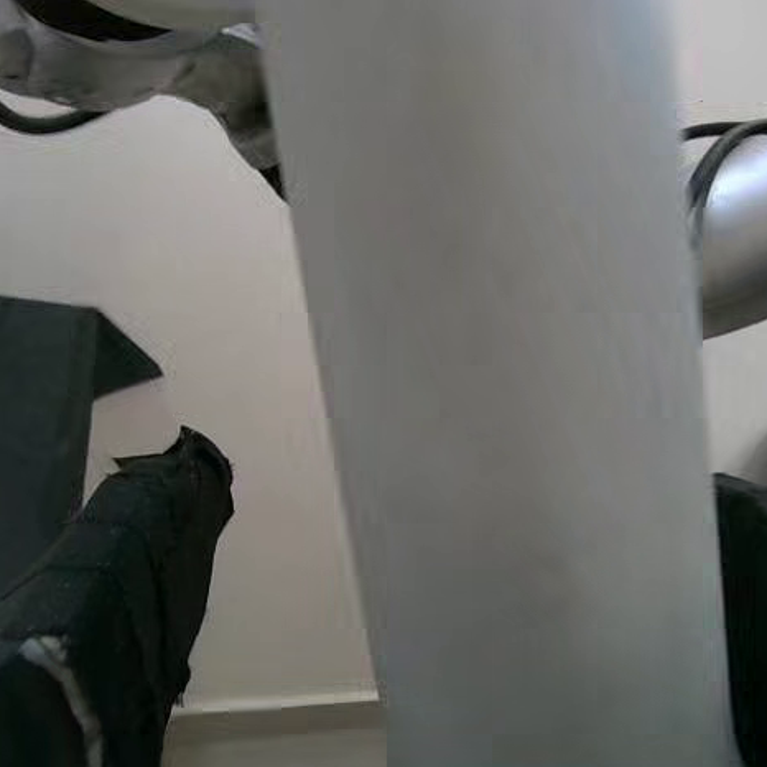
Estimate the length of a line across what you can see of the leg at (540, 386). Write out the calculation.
Actual size ≈ 3.9 cm
Opposite edges: (326, 409), (700, 370)
Size in pixels = √((700 - 326)² + (409 - 370)²) = 376 px
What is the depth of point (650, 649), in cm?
6.6
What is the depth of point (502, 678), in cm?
6.5
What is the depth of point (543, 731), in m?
0.065
